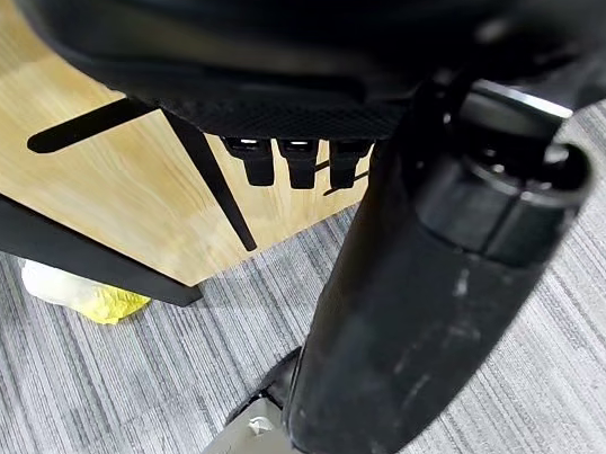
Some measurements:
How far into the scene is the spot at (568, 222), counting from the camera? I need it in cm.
About 4.5 cm from the camera.
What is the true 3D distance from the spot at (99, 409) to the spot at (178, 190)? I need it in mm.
approx 509 mm
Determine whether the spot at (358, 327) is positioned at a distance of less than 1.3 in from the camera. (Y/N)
N
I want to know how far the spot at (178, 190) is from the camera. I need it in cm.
The depth is 30.6 cm.
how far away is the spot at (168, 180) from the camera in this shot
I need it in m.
0.286 m or so.
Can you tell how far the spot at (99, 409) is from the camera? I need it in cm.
About 59.9 cm.
